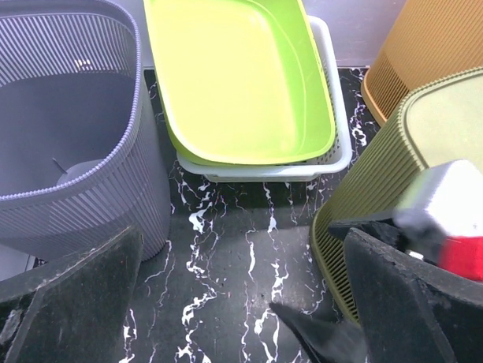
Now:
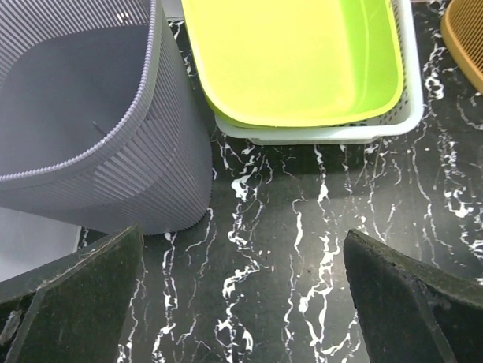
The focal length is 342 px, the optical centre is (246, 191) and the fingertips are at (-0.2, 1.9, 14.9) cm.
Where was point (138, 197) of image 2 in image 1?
[106, 226]
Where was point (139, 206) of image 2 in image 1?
[108, 234]
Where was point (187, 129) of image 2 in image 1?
[155, 167]
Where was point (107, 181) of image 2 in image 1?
[83, 209]
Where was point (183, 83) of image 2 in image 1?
[153, 125]
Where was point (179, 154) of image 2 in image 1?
[148, 188]
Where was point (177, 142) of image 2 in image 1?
[148, 177]
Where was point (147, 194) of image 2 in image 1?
[116, 224]
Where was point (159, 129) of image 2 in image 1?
[135, 165]
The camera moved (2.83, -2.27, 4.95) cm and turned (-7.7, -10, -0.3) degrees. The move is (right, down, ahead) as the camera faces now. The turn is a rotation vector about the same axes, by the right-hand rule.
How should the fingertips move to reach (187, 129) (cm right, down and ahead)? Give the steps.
Same point in image 1: (155, 167)
Lens distortion: small
With the camera's turn undone = (155, 167) rotated by (7.7, 10, 0.3) degrees = (216, 121)
Disparity in x = 216 - 187 = 29 px
Pixels from centre = 216 - 246 = -30 px
Depth = (focal length * move right - pixels from centre * move ahead) / disparity = (342 * 2.83 - (-30) * 4.95) / 29 = (967.86 - (-148.5)) / 29 = 1116.36 / 29 = 38.5 cm
Right of the camera = (x - centre x) * depth / focal length = (187 - 246) * 38.5 / 342 = -6.6 cm
Down from the camera = (y - centre y) * depth / focal length = (129 - 191) * 38.5 / 342 = -7.0 cm
From the fingertips = (right, down, depth) - fingertips = (-6.6, -7.0, 38.5) - (-0.2, 1.9, 14.9) = (-6.4, -8.9, 23.6) cm
Is that point where the fingertips would close? no
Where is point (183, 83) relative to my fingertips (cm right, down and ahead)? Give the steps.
Same point in image 1: (153, 125)
Lens distortion: small
With the camera's turn undone = (153, 125) rotated by (7.7, 10, 0.3) degrees = (213, 78)
Disparity in x = 213 - 183 = 30 px
Pixels from centre = 213 - 246 = -33 px
Depth = (focal length * move right - pixels from centre * move ahead) / disparity = (342 * 2.83 - (-33) * 4.95) / 30 = (967.86 - (-163.35)) / 30 = 1131.21 / 30 = 37.7 cm
Right of the camera = (x - centre x) * depth / focal length = (183 - 246) * 37.7 / 342 = -6.9 cm
Down from the camera = (y - centre y) * depth / focal length = (83 - 191) * 37.7 / 342 = -11.9 cm
From the fingertips = (right, down, depth) - fingertips = (-6.9, -11.9, 37.7) - (-0.2, 1.9, 14.9) = (-6.7, -13.8, 22.8) cm
Is that point where the fingertips would close? no
